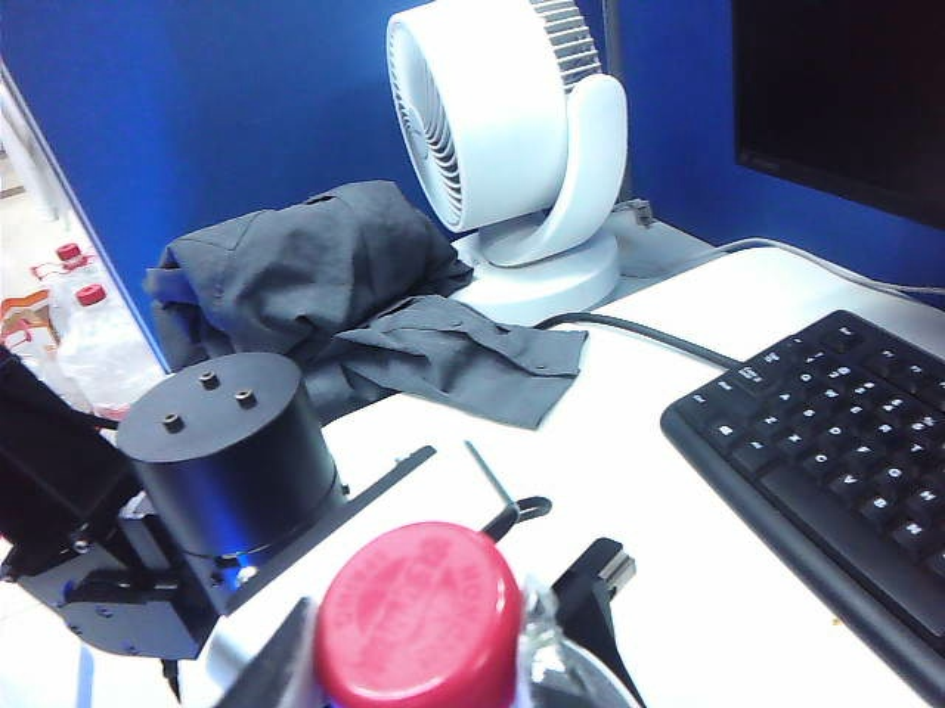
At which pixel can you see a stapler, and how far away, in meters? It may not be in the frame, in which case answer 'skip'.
skip

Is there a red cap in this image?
yes

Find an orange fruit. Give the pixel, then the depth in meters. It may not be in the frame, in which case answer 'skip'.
skip

